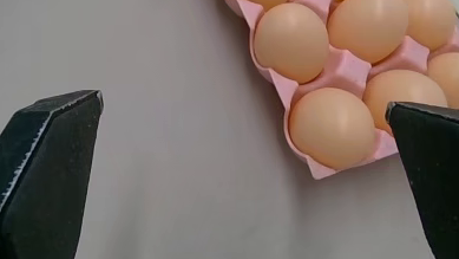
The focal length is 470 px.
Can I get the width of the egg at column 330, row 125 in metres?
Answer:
~0.042 m.
